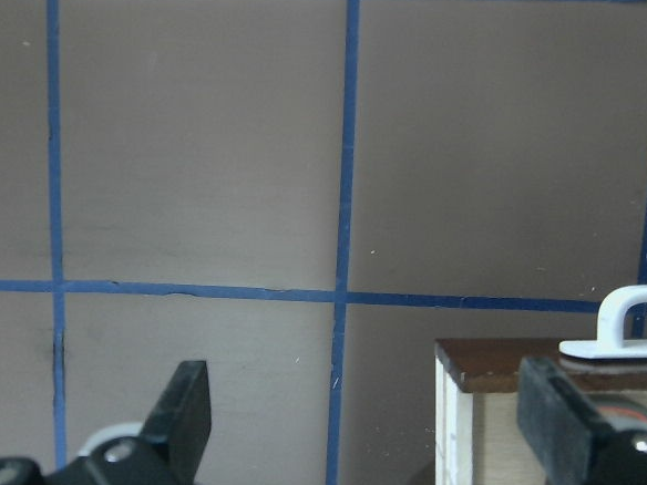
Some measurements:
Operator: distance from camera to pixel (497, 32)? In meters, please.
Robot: It's about 0.393 meters away.
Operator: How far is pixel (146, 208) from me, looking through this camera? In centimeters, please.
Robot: It's 42.7 centimeters away.
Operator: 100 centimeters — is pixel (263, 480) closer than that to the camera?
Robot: Yes
